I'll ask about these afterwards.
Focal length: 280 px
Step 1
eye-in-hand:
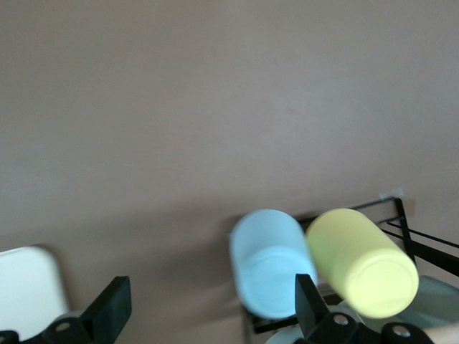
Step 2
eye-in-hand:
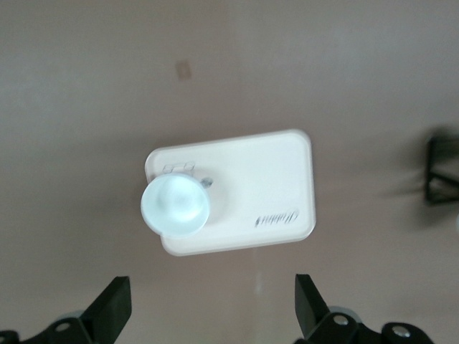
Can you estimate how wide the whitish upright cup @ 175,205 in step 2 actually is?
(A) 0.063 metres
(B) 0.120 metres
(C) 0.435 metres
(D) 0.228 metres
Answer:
B
